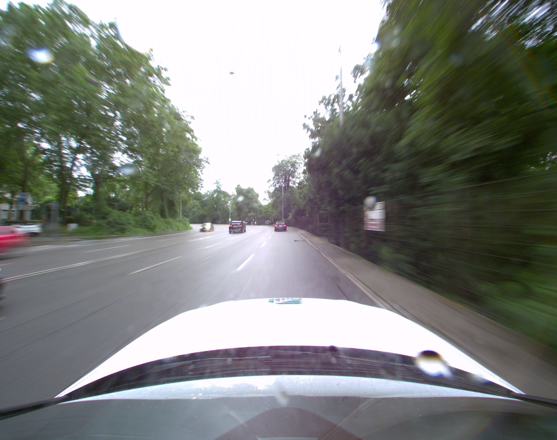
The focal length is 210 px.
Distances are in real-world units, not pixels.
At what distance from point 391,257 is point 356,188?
3621 millimetres

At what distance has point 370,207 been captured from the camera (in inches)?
271

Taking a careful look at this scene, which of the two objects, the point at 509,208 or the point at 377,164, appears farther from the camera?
the point at 377,164

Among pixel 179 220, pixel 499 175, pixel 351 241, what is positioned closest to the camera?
pixel 499 175

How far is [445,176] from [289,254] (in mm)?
6254

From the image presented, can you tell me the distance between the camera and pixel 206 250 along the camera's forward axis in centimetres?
1090

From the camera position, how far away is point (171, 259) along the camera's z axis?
27.2ft

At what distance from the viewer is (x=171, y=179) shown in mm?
33843

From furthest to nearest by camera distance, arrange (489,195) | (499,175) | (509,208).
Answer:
1. (499,175)
2. (489,195)
3. (509,208)

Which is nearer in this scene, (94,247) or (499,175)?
(499,175)

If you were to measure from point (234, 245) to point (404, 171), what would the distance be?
10.2 metres

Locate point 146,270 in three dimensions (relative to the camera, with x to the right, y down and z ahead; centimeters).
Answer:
(-421, 159, 646)

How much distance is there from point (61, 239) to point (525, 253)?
92.1ft

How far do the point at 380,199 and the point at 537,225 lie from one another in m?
4.40

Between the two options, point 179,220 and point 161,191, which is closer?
point 161,191

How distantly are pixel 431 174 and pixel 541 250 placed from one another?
4.53 m

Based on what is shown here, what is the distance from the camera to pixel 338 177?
26.9 feet

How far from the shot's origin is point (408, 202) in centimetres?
591

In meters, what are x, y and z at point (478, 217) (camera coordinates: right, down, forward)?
(4.23, -0.03, 4.51)

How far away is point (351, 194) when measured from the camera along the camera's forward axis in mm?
8282

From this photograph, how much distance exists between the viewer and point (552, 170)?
2.24 m

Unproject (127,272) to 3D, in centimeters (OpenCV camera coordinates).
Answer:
(-472, 163, 637)

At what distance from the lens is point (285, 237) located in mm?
19137
